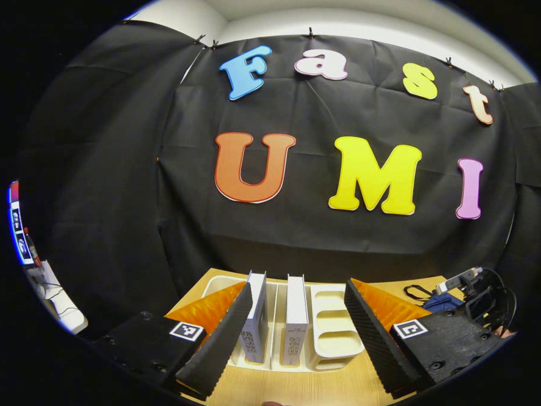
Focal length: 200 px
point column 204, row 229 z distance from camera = 26.7 in.
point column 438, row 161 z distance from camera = 18.7 in.
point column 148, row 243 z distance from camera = 25.5 in.
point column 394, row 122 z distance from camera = 19.8 in.
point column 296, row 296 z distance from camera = 9.7 in.
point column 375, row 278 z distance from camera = 24.2 in.
